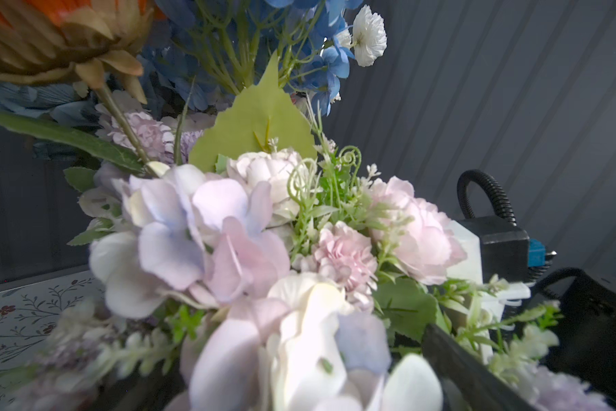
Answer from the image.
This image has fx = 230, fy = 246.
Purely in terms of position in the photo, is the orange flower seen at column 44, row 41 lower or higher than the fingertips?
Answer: higher
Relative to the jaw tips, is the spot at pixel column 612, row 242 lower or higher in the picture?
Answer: higher
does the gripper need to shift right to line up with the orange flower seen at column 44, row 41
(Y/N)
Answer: N
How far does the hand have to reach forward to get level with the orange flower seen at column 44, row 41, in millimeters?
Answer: 40 millimeters
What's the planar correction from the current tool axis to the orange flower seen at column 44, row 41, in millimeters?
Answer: 94 millimeters to the left, then 100 millimeters up
